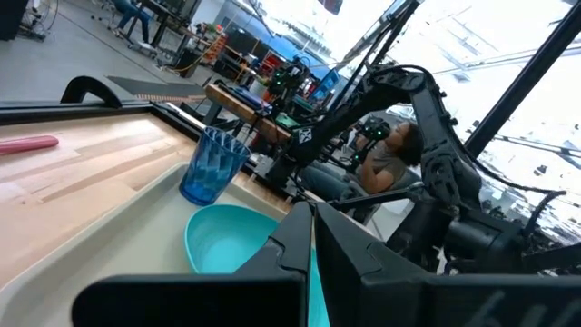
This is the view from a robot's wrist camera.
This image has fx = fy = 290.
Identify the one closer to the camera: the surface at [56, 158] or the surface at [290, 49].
the surface at [56, 158]
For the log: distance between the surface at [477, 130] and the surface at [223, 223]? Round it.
63 cm
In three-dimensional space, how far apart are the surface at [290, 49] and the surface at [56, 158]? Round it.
482 cm
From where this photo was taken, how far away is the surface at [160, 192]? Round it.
44 cm
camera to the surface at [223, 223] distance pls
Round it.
46 cm
